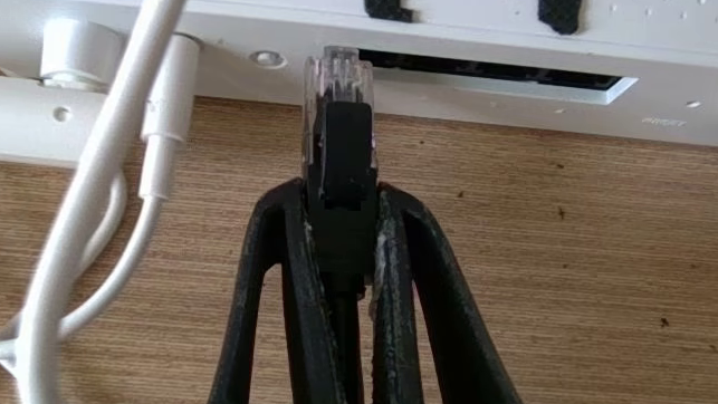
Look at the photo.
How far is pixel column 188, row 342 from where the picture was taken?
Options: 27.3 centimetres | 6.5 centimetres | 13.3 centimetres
13.3 centimetres

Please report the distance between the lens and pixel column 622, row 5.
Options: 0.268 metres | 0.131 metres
0.131 metres

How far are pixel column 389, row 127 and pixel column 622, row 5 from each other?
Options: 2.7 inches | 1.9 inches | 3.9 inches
1.9 inches

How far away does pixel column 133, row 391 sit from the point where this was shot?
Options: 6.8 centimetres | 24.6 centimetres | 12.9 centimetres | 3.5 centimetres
12.9 centimetres

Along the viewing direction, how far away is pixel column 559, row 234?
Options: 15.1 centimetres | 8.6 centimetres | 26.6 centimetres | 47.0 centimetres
15.1 centimetres

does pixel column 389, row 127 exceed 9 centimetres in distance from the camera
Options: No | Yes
Yes

